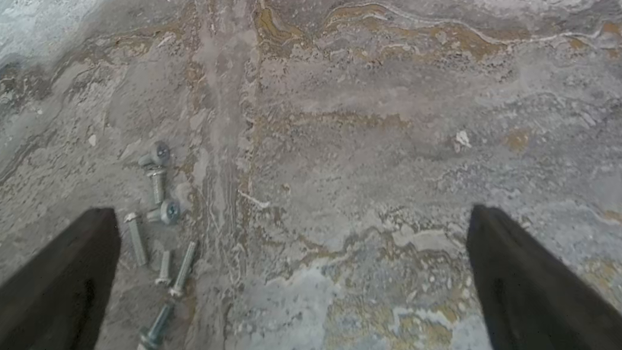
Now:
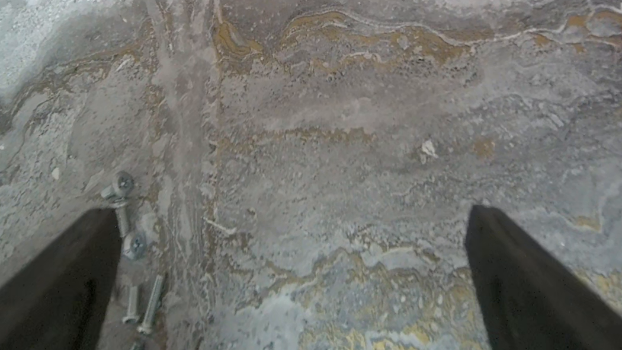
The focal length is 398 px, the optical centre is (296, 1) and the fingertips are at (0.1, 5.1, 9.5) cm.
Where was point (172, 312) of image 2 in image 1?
[203, 278]
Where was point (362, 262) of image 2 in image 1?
[393, 241]
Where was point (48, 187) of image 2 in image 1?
[85, 153]
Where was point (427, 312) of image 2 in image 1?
[456, 293]
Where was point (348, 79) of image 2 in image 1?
[386, 69]
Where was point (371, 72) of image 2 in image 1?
[409, 63]
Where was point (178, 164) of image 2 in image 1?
[214, 138]
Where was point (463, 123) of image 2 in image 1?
[497, 116]
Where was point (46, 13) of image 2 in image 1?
out of view
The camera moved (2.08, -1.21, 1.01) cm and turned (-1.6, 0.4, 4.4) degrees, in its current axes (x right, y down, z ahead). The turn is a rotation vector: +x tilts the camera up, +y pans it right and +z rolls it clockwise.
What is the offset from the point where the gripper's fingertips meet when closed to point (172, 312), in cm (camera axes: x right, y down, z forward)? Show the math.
Same point in image 1: (203, 278)
Lens distortion: small
Corrected for the turn = (203, 278) rotated by (1.6, -0.4, -4.4) degrees = (223, 268)
Parallax in x = 223 − 172 = 51 px
Pixels from centre = 223 − 296 = -73 px
Depth = (focal length × move right − pixels from centre × move ahead) ÷ parallax = (398 × 2.08 − (-73) × 1.01) ÷ 51 = (827.84 − (-73.73)) ÷ 51 = 901.57 ÷ 51 = 17.7 cm
Right of the camera ≈ -5.5 cm
Down from the camera ≈ 12.9 cm
From the fingertips = (right, down, depth) − fingertips = (-5.5, 12.9, 17.7) − (0.1, 5.1, 9.5) = (-5.6, 7.8, 8.2) cm
Would closing now pinch that exact spot? no
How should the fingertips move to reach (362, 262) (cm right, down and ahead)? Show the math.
Same point in image 1: (393, 241)
Lens distortion: small
Corrected for the turn = (393, 241) rotated by (1.6, -0.4, -4.4) degrees = (406, 218)
Parallax in x = 406 − 362 = 44 px
Pixels from centre = 406 − 296 = 110 px
Depth = (focal length × move right − pixels from centre × move ahead) ÷ parallax = (398 × 2.08 − 110 × 1.01) ÷ 44 = (827.84 − 111.1) ÷ 44 = 716.74 ÷ 44 = 16.3 cm
Right of the camera ≈ 2.8 cm
Down from the camera ≈ 10.0 cm
From the fingertips = (right, down, depth) − fingertips = (2.8, 10.0, 16.3) − (0.1, 5.1, 9.5) = (2.7, 4.9, 6.8) cm
Would closing now pinch that exact spot? no
